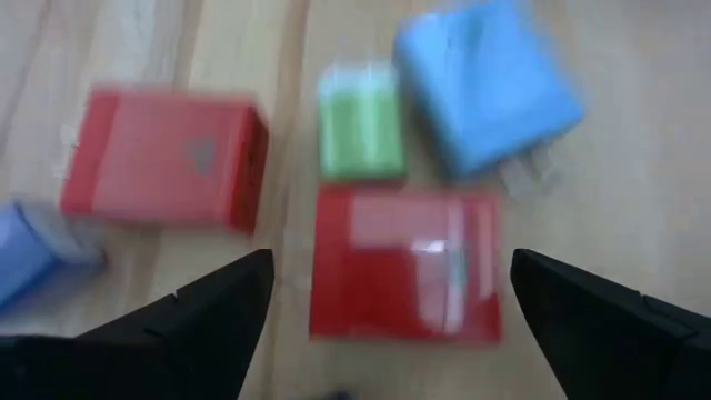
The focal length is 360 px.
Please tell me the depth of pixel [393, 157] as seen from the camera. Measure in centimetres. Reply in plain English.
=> From the viewpoint of this photo, pixel [393, 157] is 10.7 cm away.
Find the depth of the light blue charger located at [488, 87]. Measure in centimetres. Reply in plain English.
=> The light blue charger located at [488, 87] lies at roughly 11.0 cm from the camera.
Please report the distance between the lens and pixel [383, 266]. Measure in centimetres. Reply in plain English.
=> The camera sees pixel [383, 266] at a depth of 9.8 cm.
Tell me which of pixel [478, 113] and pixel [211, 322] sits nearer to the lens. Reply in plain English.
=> Weighing pixel [478, 113] against pixel [211, 322] for camera distance, the nearer is pixel [211, 322].
